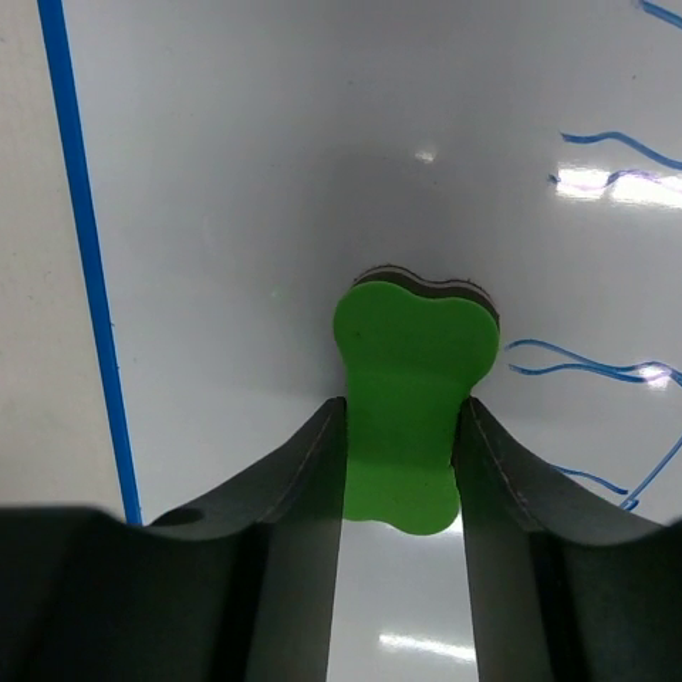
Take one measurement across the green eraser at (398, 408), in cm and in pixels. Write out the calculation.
Physical span ≈ 6.8 cm
Endpoints: (373, 519), (427, 282)
Span in the image = √((427 − 373)² + (519 − 282)²) = 243 px
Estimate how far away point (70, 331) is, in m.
0.169
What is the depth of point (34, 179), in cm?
15.1
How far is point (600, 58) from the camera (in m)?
0.124
